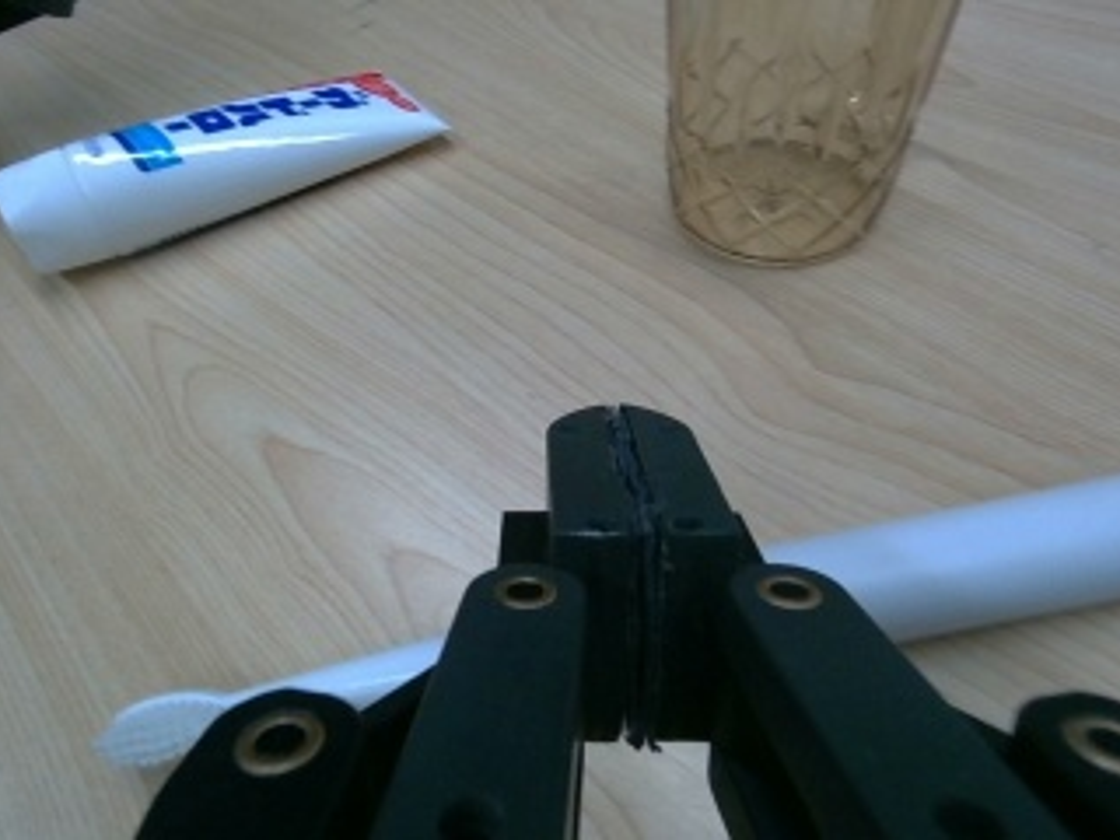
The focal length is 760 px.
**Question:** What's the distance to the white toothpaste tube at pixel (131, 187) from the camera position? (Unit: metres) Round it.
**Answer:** 0.25

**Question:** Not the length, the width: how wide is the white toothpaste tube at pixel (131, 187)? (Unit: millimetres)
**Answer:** 35

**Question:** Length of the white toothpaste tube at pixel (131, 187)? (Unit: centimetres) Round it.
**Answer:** 14

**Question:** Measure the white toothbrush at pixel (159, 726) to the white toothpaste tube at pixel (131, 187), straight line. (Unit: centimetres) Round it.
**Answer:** 18

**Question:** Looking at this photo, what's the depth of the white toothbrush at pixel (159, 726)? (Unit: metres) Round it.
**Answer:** 0.17

